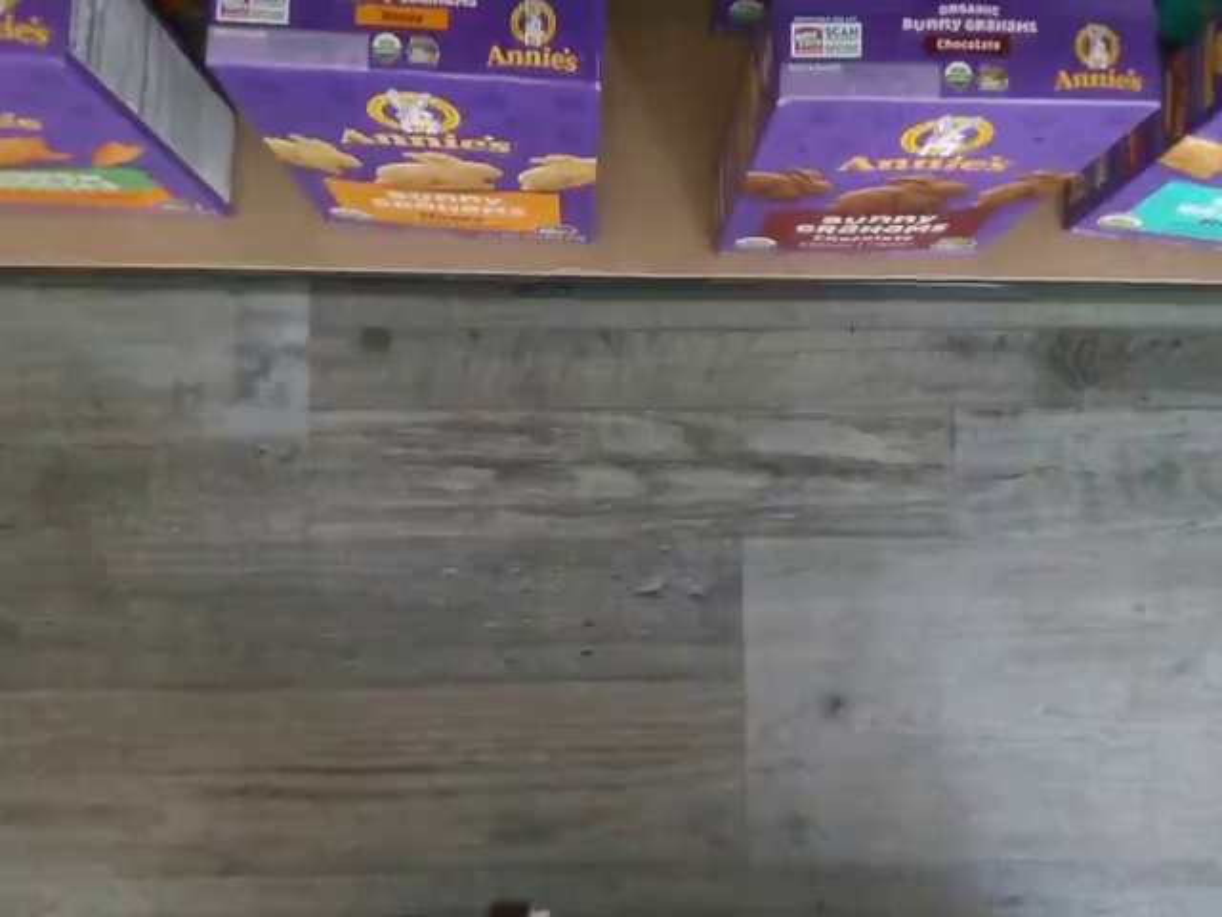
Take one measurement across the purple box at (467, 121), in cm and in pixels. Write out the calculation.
True size ≈ 13.4 cm
Edge pixels: (252, 121), (600, 121)
Apparent size = 600 - 252 = 348 px
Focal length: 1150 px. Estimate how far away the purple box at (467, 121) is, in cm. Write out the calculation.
Distance = focal length × true size / apparent size = 1150 × 13.4 / 348 = 44.3 cm
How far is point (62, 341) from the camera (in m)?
0.651
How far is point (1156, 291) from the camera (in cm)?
67.9
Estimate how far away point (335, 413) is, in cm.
65.4
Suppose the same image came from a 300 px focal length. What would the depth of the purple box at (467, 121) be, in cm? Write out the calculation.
Distance = focal length × true size / apparent size = 300 × 13.4 / 348 = 11.6 cm
